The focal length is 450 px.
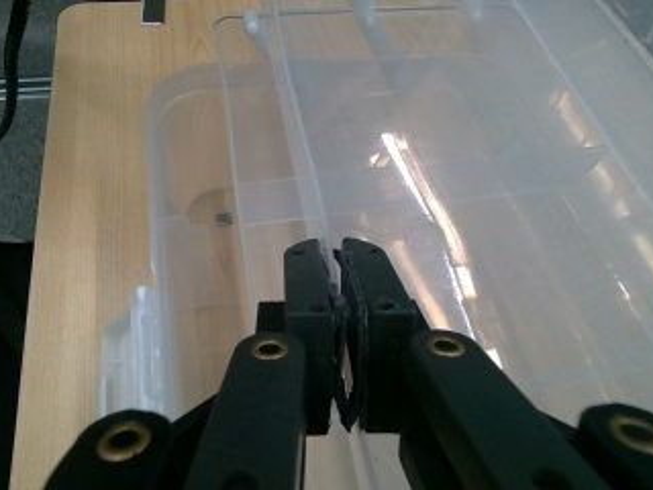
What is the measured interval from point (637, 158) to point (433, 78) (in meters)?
0.095

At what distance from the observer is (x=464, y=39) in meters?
0.224

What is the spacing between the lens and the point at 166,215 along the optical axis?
0.659 ft

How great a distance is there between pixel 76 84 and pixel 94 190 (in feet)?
0.398

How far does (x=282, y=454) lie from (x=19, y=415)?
25.7cm

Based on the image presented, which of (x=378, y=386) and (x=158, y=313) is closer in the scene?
(x=378, y=386)

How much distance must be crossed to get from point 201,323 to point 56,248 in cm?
11.5

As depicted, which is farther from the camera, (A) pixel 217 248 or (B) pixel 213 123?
(A) pixel 217 248

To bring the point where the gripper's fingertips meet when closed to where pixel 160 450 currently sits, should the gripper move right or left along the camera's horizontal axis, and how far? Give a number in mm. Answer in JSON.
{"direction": "left", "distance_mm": 21}

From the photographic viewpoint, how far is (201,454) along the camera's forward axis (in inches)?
1.92

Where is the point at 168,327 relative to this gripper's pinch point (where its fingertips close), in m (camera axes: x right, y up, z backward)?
(-0.065, -0.027, -0.062)

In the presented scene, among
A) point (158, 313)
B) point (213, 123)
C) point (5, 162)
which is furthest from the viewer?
point (5, 162)

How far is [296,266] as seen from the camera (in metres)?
0.093

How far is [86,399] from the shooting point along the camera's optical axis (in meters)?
0.243

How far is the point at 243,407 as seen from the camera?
57 millimetres

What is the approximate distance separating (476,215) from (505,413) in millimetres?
159

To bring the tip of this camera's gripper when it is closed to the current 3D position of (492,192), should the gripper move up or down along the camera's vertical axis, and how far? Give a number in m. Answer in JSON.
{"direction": "up", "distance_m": 0.030}

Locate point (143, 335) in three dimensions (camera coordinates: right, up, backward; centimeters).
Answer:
(-7.0, -3.5, -16.5)

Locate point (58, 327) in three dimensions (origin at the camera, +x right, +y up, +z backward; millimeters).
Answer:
(-165, -51, -261)

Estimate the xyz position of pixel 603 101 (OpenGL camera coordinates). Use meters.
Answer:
(0.126, 0.066, -0.211)

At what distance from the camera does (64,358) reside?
25.2 centimetres

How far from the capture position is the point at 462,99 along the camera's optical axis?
22.2 cm

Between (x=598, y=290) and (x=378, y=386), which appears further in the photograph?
(x=598, y=290)

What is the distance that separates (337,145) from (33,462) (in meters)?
0.227

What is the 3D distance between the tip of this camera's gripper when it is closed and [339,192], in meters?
0.093

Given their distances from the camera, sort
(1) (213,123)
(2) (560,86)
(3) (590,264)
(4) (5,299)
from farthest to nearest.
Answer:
(4) (5,299), (1) (213,123), (2) (560,86), (3) (590,264)

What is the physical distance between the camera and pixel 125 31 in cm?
41.2
